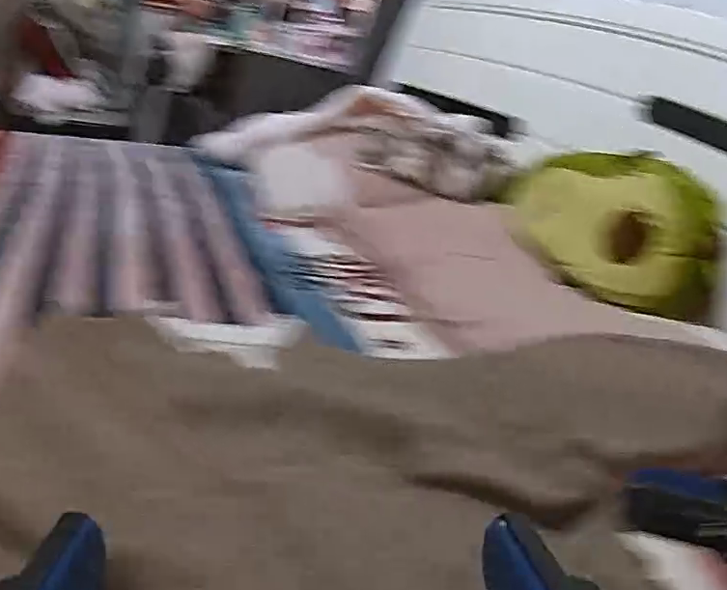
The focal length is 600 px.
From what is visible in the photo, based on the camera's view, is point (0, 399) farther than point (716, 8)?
No

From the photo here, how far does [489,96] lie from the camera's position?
1270mm

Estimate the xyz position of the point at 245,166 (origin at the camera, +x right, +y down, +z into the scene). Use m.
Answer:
(-0.249, -0.281, 1.248)

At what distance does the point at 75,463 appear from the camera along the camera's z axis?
0.297 m

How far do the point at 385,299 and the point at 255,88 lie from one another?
0.993 m

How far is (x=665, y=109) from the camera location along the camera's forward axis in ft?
2.932

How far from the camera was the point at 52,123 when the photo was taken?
170.9cm

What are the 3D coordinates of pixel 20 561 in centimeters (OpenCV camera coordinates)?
(-17.1, 13.2, 23.9)

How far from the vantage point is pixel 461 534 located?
1.248 feet

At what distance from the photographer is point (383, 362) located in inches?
22.68

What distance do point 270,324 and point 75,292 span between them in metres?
0.212

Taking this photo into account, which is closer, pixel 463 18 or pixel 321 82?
pixel 463 18

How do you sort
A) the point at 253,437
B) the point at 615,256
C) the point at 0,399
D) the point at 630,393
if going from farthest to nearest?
the point at 615,256 > the point at 630,393 > the point at 253,437 > the point at 0,399

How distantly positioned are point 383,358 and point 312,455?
18.9cm

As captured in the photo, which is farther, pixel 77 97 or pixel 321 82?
pixel 77 97

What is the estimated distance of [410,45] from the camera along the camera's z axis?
5.114ft

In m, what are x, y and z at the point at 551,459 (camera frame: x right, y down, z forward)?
(0.158, 0.131, 0.460)

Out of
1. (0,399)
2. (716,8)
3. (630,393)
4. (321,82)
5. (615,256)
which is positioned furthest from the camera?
(321,82)

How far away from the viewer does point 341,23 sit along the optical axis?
200.4cm

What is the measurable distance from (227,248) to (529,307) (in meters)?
0.413

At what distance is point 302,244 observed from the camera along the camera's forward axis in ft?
2.965

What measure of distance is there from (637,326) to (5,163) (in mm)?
1050
